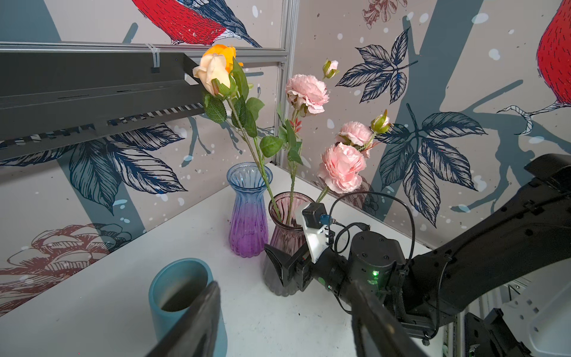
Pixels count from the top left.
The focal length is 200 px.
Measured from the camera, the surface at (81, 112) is 26.1 centimetres away.
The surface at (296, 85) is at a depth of 33.0 centimetres.
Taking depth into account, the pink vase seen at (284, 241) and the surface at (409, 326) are 23.8 centimetres apart.
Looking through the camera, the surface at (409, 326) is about 27.4 centimetres away.
